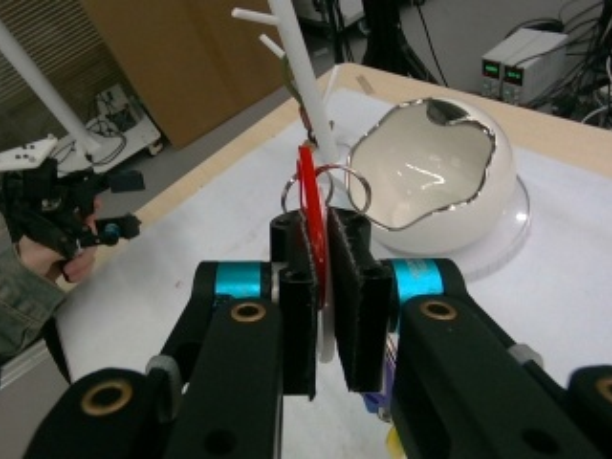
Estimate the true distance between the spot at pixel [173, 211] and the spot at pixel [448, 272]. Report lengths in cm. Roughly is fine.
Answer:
about 52 cm
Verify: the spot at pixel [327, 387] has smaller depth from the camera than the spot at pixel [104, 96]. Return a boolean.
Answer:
true
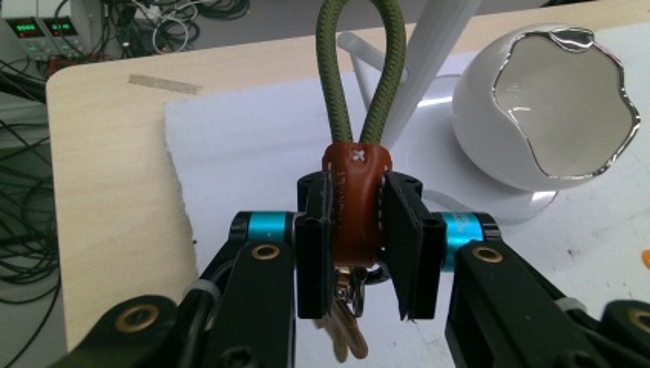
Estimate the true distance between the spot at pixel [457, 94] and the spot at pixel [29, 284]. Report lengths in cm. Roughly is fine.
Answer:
about 96 cm
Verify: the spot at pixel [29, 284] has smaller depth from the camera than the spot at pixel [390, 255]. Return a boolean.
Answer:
false
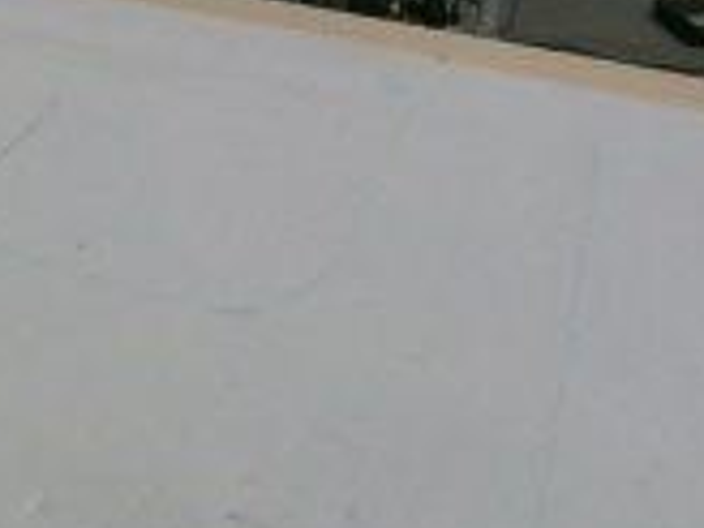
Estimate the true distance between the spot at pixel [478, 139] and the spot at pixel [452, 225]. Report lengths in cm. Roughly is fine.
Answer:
about 6 cm
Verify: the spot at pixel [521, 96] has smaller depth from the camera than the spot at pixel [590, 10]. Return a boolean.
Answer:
true
